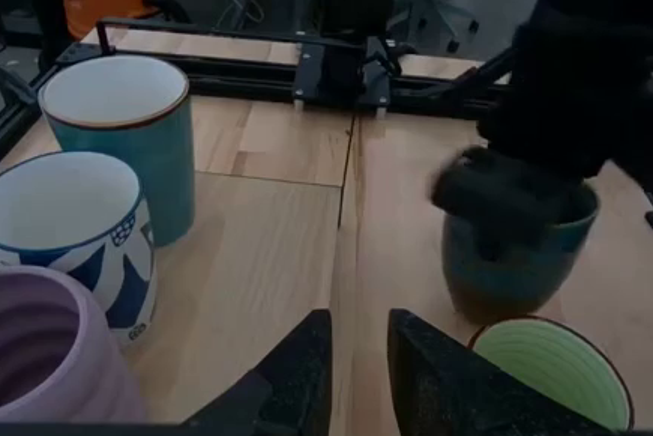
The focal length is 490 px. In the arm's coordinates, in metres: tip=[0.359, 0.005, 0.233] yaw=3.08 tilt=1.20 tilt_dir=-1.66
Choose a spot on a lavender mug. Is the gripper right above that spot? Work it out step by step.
Lavender mug: pixel (0, 354)
Spot straight below the gripper: below the picture
Offset right in the picture ~ -0.163 m
Offset up in the picture ~ 0.076 m
Picture right, in the arm's axes = (cos(yaw), sin(yaw)) = (cos(3.08), sin(3.08)) = (-0.998, 0.062)
Picture up, in the arm's axes = (-sin(yaw), cos(yaw)) = (-0.062, -0.998)
Move = offset right * picture right + offset up * picture up = -0.163 * (-0.998, 0.062) + 0.076 * (-0.062, -0.998) = (0.158, -0.086) m
Target = tip + move = (0.359, 0.005) + (0.158, -0.086) = (0.517, -0.081) m
Distance to move = sqrt(0.158**2 + (-0.086)**2) = 0.180 m
Lined up (within 0.02 m)? 0.180 >= 0.02, so no
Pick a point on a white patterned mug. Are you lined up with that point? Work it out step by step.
White patterned mug: pixel (57, 217)
Spot straight below the gripper: below the picture
Offset right in the picture ~ -0.141 m
Offset up in the picture ~ 0.128 m
Picture right, in the arm's axes = (cos(yaw), sin(yaw)) = (cos(3.08), sin(3.08)) = (-0.998, 0.062)
Picture up, in the arm's axes = (-sin(yaw), cos(yaw)) = (-0.062, -0.998)
Move = offset right * picture right + offset up * picture up = -0.141 * (-0.998, 0.062) + 0.128 * (-0.062, -0.998) = (0.133, -0.136) m
Target = tip + move = (0.359, 0.005) + (0.133, -0.136) = (0.492, -0.131) m
Distance to move = sqrt(0.133**2 + (-0.136)**2) = 0.190 m
Lined up (within 0.02 m)? 0.190 >= 0.02, so no
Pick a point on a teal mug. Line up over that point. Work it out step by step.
Teal mug: pixel (114, 102)
Spot straight below the gripper: below the picture
Offset right in the picture ~ -0.138 m
Offset up in the picture ~ 0.221 m
Picture right, in the arm's axes = (cos(yaw), sin(yaw)) = (cos(3.08), sin(3.08)) = (-0.998, 0.062)
Picture up, in the arm's axes = (-sin(yaw), cos(yaw)) = (-0.062, -0.998)
Move = offset right * picture right + offset up * picture up = -0.138 * (-0.998, 0.062) + 0.221 * (-0.062, -0.998) = (0.124, -0.229) m
Target = tip + move = (0.359, 0.005) + (0.124, -0.229) = (0.483, -0.224) m
Distance to move = sqrt(0.124**2 + (-0.229)**2) = 0.260 m
Lined up already (within 0.02 m)? 0.260 >= 0.02, so no
